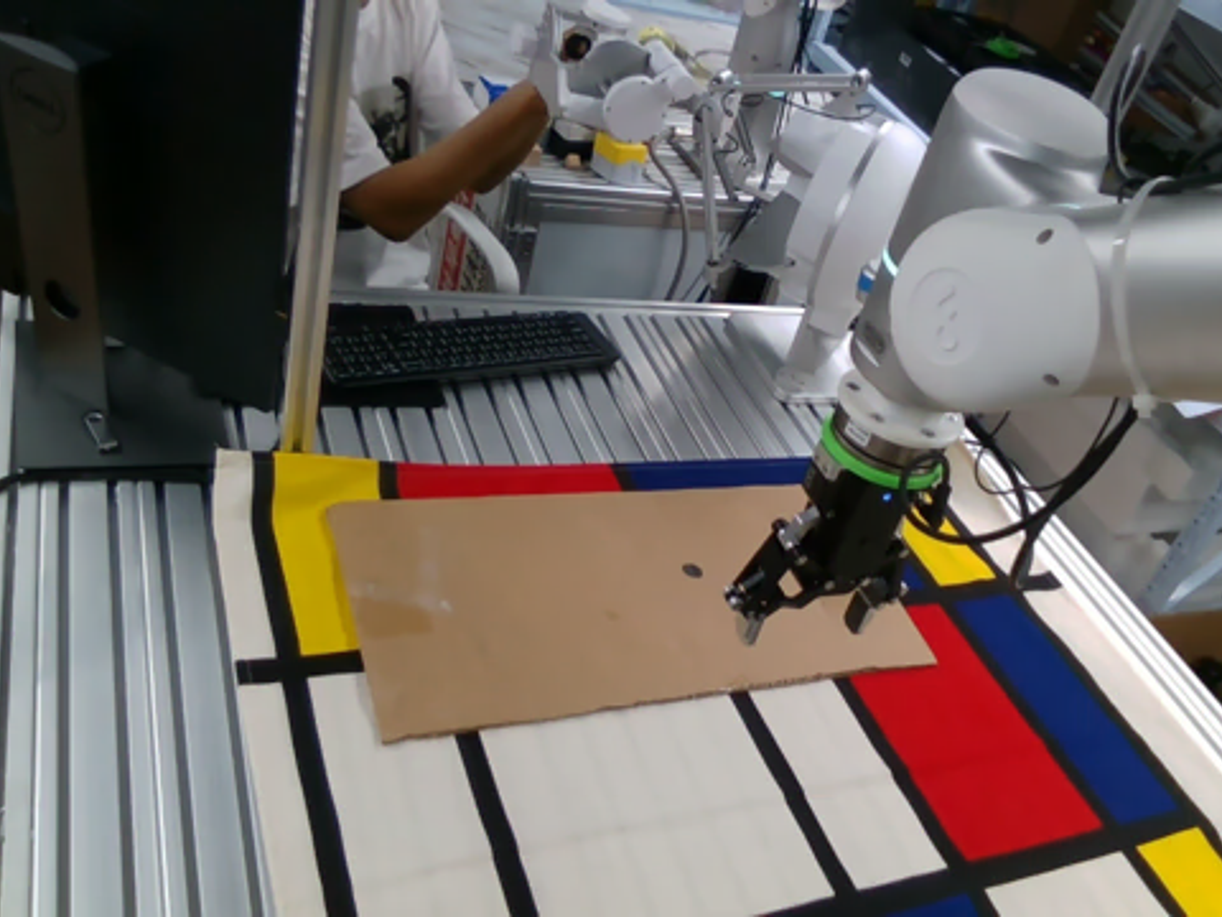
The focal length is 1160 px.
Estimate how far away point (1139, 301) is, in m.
0.47
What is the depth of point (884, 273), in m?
0.73
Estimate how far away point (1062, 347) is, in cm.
50.6
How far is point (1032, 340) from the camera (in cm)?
51.6
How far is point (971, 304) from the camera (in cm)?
53.5
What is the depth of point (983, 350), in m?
0.54
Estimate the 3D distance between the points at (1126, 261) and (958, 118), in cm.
21.4
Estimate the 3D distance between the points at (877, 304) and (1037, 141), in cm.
15.3
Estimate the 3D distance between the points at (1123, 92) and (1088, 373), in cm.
21.3
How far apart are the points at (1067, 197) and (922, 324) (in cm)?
10.7
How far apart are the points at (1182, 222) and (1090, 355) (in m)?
0.07
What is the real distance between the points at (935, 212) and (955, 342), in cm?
16.2
